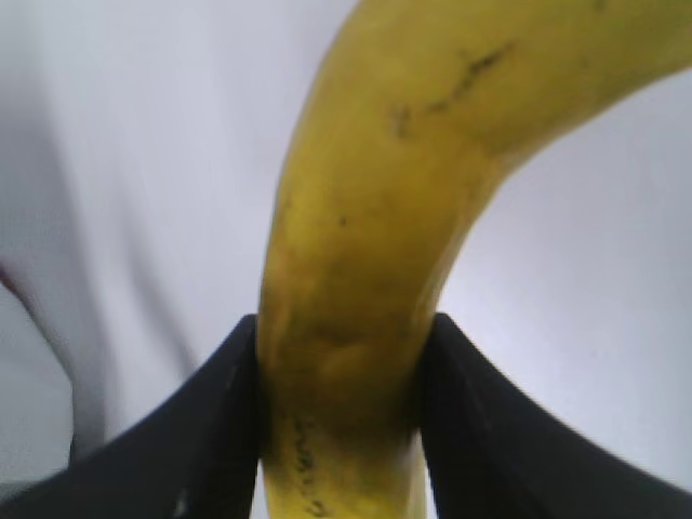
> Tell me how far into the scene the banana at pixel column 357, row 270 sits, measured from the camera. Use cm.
8.3
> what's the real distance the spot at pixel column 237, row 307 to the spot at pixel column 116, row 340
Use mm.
62
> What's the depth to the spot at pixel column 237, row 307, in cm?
21.3
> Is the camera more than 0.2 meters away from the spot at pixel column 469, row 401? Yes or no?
No.
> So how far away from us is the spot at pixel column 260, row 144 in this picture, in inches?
7.8
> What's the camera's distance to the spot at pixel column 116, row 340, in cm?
23.2
